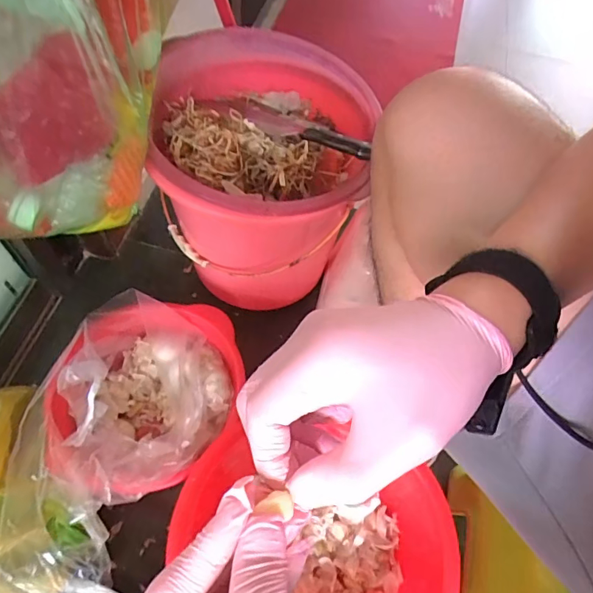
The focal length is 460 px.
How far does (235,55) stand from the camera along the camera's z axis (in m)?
0.74

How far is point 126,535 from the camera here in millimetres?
686

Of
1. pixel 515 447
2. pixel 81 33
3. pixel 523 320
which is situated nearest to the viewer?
pixel 523 320

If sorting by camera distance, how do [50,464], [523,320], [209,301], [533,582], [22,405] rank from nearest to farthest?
[523,320] → [533,582] → [50,464] → [22,405] → [209,301]

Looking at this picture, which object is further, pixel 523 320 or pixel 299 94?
pixel 299 94

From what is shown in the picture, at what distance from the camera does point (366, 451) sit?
0.607ft

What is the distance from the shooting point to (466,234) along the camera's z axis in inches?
14.49

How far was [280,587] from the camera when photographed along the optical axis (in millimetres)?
174

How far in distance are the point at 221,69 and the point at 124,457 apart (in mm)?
603

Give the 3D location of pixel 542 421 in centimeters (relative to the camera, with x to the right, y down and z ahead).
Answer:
(20.0, 10.1, 36.9)

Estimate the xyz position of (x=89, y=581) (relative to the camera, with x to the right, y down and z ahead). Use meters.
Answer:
(-0.237, 0.326, 0.522)

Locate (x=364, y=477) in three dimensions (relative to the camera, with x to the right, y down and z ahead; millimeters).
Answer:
(28, 74, 185)

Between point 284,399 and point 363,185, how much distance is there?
0.41 metres

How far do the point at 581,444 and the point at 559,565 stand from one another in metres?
0.10

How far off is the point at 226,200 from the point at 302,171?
5.40 inches

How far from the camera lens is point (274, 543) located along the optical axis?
18.3 cm

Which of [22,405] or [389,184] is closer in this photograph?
[389,184]

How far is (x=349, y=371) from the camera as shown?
199 mm

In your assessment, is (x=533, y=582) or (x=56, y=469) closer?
(x=533, y=582)

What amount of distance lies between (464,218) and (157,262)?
2.266ft

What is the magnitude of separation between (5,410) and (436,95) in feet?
2.09

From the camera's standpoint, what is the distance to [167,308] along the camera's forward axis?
69.3 centimetres

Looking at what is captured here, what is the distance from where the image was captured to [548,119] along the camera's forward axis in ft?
1.18
